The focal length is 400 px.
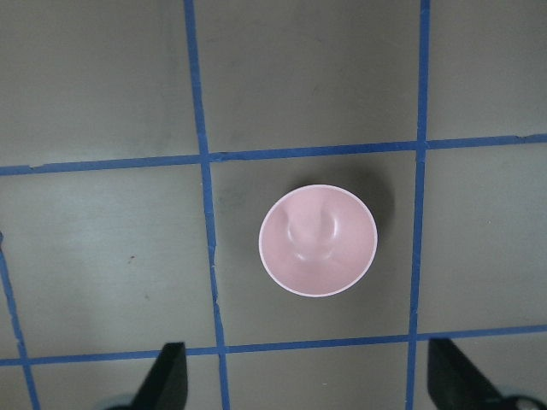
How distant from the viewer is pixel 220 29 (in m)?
0.395

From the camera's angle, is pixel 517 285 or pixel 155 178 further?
pixel 517 285

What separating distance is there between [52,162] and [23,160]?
0.031 m

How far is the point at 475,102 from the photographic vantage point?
417 mm

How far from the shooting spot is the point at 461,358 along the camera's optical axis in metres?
0.127

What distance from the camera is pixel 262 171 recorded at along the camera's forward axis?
431mm

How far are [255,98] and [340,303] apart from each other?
0.256 m

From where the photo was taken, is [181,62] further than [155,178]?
No

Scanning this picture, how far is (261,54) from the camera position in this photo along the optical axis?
1.316 ft

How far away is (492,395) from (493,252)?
15.68 inches

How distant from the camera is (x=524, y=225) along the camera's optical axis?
45.2 cm

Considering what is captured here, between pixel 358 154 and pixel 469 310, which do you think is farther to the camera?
pixel 469 310

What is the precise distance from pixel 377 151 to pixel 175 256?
25.3cm

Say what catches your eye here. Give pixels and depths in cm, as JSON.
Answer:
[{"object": "bowl", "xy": [317, 241], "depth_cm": 44.8}]

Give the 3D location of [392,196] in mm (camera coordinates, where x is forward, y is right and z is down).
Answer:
(441, 131, -11)

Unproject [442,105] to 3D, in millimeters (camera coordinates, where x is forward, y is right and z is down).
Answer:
(417, 176, -106)

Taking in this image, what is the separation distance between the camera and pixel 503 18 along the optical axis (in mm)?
397

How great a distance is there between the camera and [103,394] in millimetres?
497
